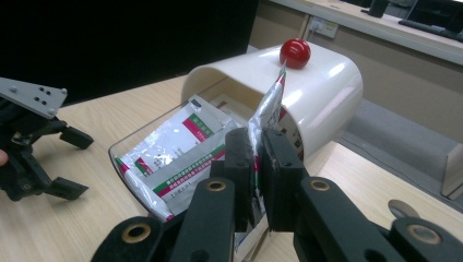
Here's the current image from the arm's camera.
width of the red knob seen at <295, 52>	1.0 inches
the red knob seen at <295, 52> distance from lens	7.8 inches
